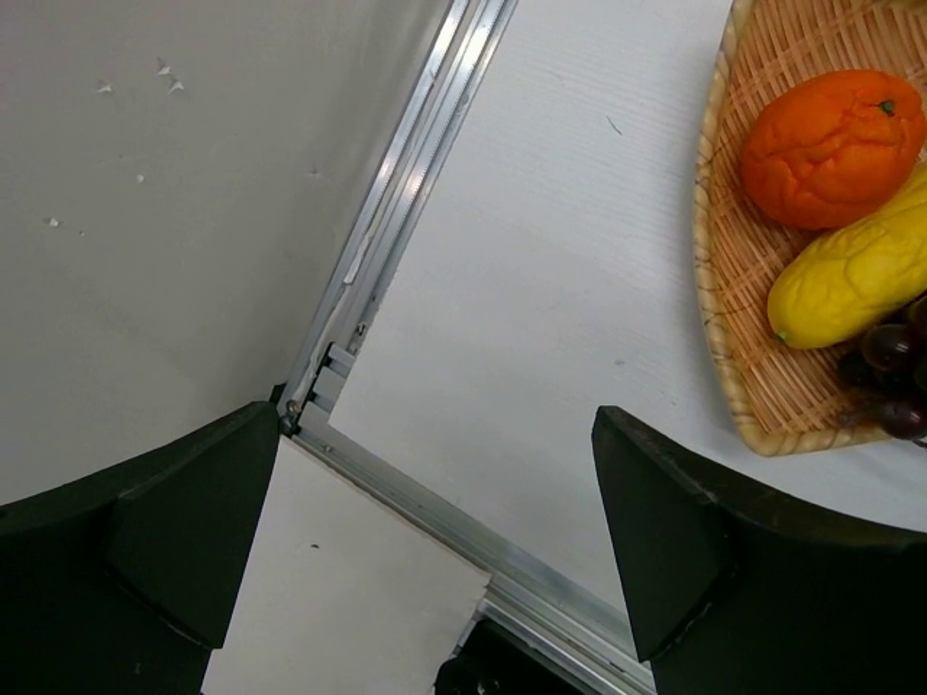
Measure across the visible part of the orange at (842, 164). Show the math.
Real size: about 6.2 cm
Opposite edges: (802, 83), (868, 214)
Apparent size = sqrt((868 - 802)^2 + (214 - 83)^2) = 147 px
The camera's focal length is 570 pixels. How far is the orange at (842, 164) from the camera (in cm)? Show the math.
Depth = focal length * real size / apparent size = 570 * 6.2 / 147 = 24.0 cm
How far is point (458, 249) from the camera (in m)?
0.364
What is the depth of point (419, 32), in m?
0.367
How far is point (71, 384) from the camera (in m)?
0.280
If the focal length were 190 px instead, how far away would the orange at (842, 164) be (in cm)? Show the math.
Depth = focal length * real size / apparent size = 190 * 6.2 / 147 = 8.0 cm
